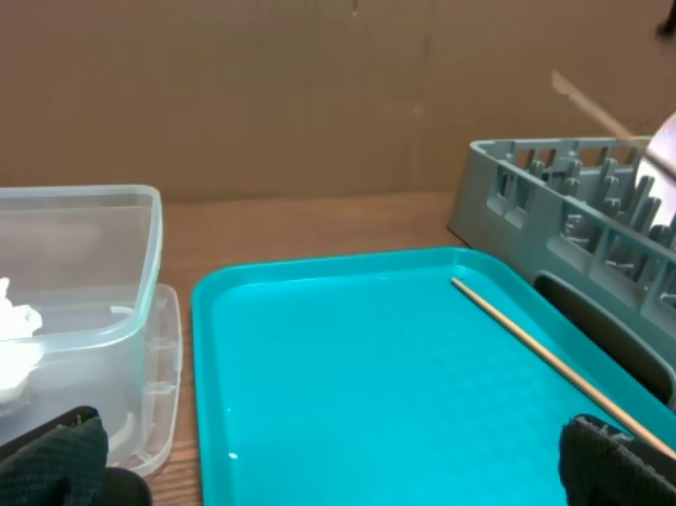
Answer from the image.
How far must you still advance to be level with the teal tray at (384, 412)?

The approach depth from the fingertips to the teal tray is about 0.173 metres.

What's the approach distance from the fingertips to the chopstick at (547, 357)?

The gripper's remaining advance to be level with the chopstick at (547, 357) is 0.235 metres.

Operator check: the teal tray left or right of TCP?

For alignment with the teal tray, the direction of travel is right.

Would the gripper have to move left or right to meet the chopstick at (547, 357)?

To center on the chopstick at (547, 357), the arm must translate right.

